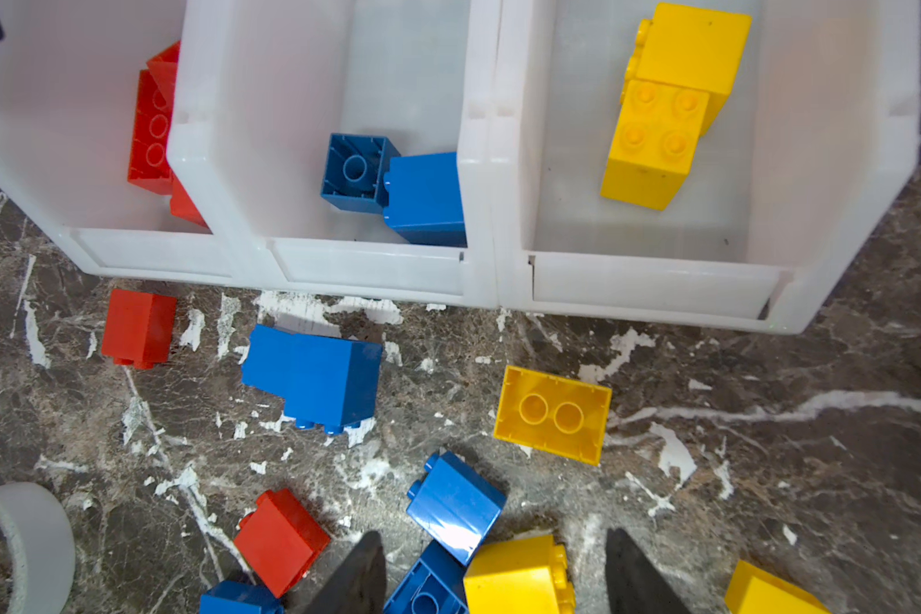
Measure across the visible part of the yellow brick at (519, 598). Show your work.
Real span ≈ 4.8 cm
Opposite edges: (468, 607), (573, 590)
Apparent span = sqrt((573 - 468)^2 + (607 - 590)^2) = 106 px
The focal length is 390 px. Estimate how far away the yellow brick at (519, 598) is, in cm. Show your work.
Depth = focal length * real span / apparent span = 390 * 4.8 / 106 = 17.7 cm
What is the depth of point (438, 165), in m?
0.179
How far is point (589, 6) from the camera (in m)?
0.202
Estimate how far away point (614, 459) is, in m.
0.190
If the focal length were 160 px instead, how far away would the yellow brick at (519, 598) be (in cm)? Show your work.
Depth = focal length * real span / apparent span = 160 * 4.8 / 106 = 7.2 cm
